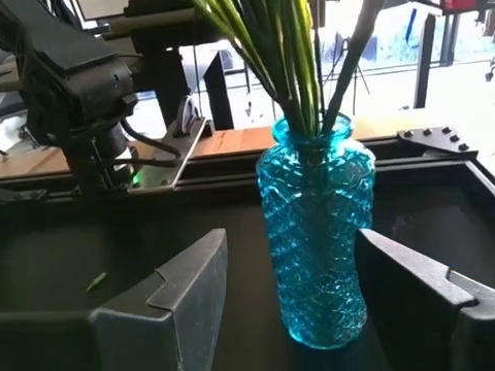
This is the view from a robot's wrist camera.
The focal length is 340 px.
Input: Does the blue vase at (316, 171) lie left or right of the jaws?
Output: right
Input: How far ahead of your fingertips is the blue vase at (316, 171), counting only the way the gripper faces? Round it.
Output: Approx. 4 centimetres.
